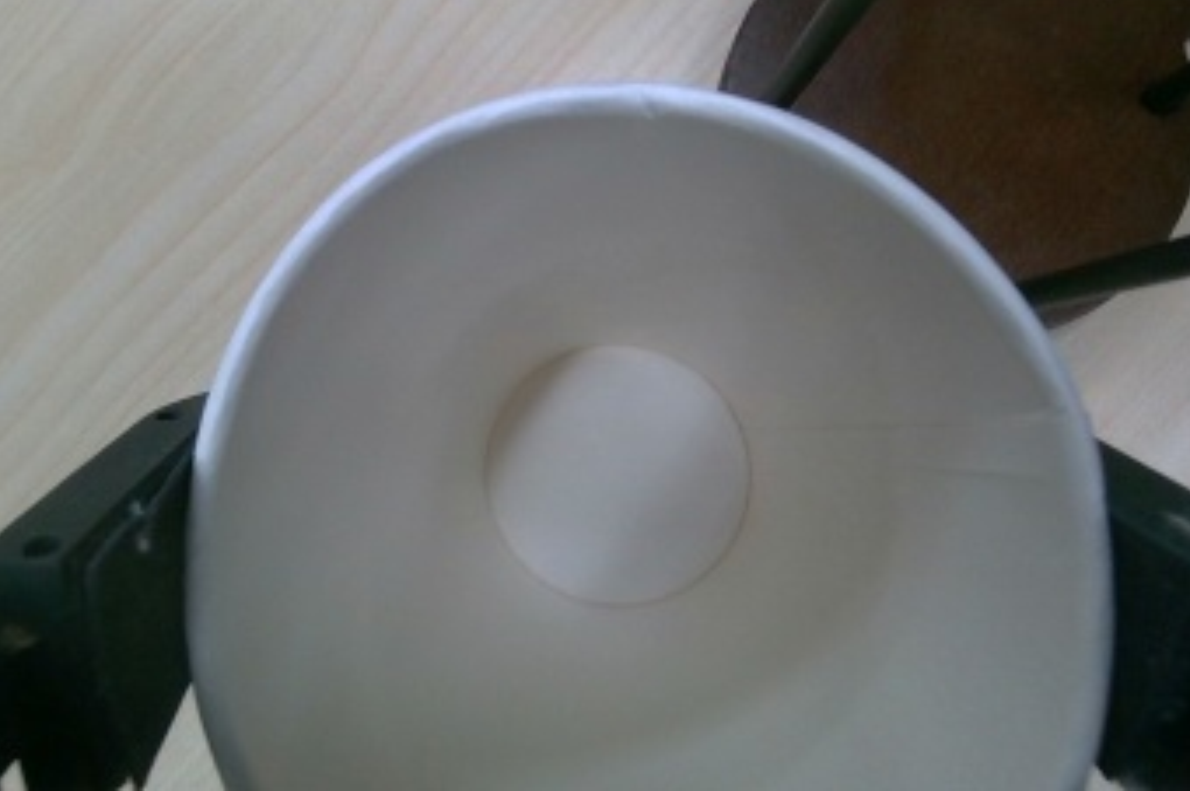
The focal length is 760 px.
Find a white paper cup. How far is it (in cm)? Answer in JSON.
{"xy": [649, 502], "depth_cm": 13.6}
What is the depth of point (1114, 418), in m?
0.174
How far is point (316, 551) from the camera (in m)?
0.087
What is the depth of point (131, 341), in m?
0.186
